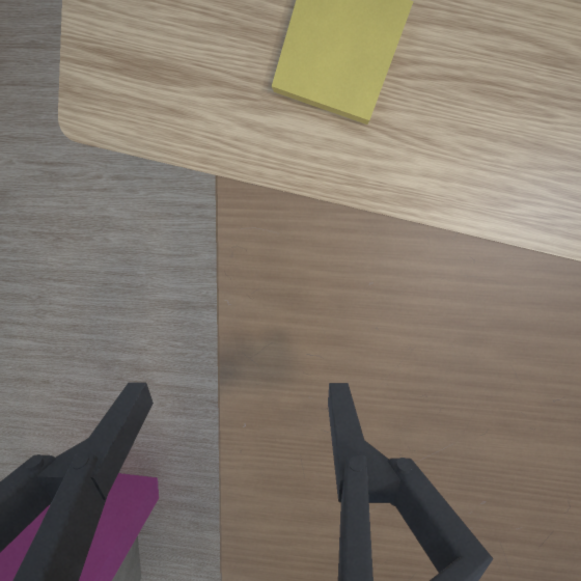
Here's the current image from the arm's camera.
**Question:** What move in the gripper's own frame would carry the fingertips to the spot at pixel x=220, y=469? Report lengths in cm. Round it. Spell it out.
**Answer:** Three centimetres left / twelve centimetres down / four centimetres forward.

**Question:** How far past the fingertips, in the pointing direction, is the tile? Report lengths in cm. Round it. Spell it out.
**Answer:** Ten centimetres.

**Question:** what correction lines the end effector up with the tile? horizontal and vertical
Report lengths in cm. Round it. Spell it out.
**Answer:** Five centimetres right / thirteen centimetres up.

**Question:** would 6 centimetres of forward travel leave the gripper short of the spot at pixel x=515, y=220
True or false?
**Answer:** True.

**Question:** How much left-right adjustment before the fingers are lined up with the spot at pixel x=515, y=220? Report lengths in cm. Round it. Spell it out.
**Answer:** Fourteen centimetres right.

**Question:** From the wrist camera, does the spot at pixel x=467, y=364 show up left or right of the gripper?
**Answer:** Right.

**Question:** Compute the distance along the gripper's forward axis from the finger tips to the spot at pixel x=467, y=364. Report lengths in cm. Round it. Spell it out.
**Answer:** Five centimetres.

